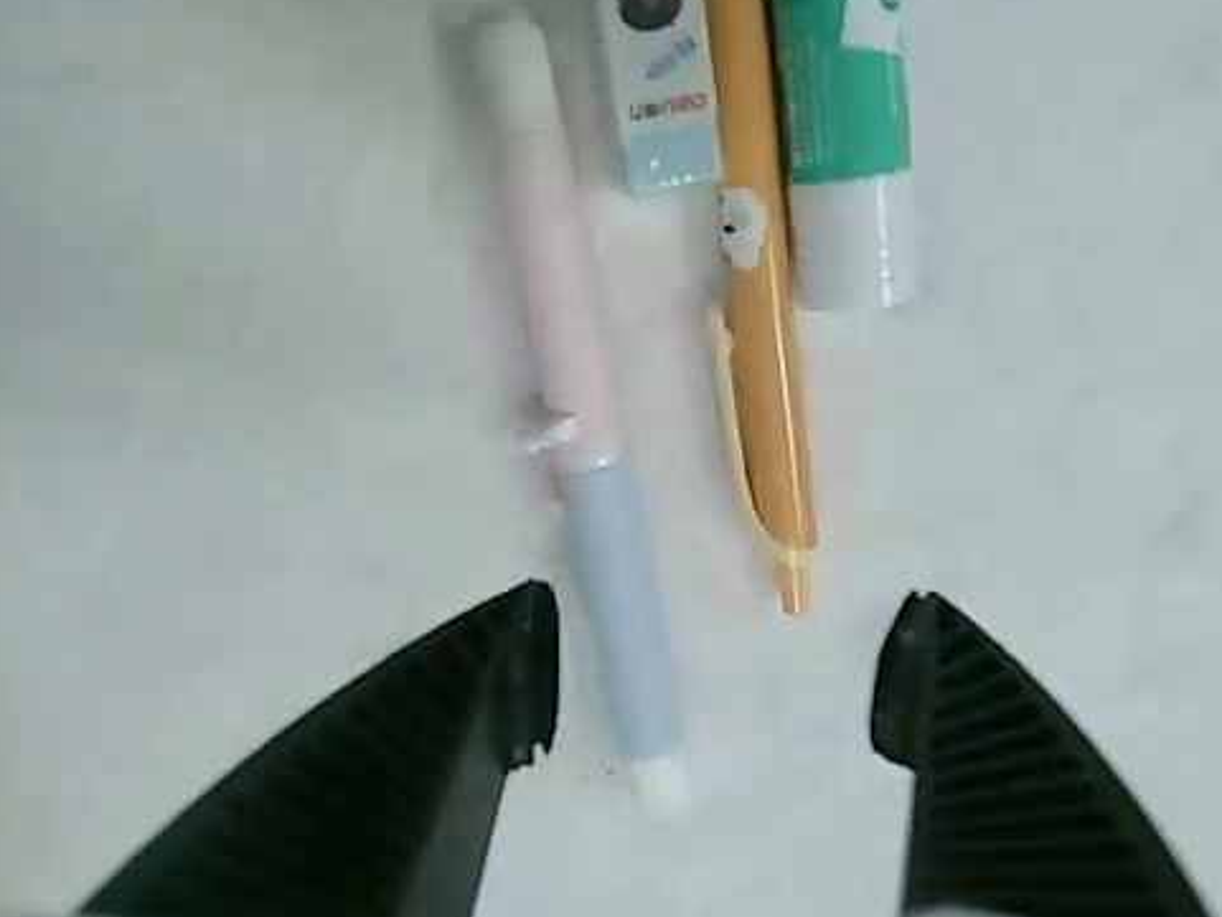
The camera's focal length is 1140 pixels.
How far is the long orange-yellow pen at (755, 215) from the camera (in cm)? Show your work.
Actual size ≈ 1.1 cm
Edge pixels: (723, 219), (787, 213)
Apparent size = √((787 - 723)² + (219 - 213)²) = 64 px
Depth = focal length × actual size / apparent size = 1140 × 1.1 / 64 = 19.6 cm
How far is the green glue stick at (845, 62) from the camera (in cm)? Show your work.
Actual size ≈ 2.0 cm
Edge pixels: (778, 67), (903, 58)
Apparent size = √((903 - 778)² + (67 - 58)²) = 125 px
Depth = focal length × actual size / apparent size = 1140 × 2.0 / 125 = 18.2 cm
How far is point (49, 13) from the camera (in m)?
0.178
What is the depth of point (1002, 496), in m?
0.224
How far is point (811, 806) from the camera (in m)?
0.235
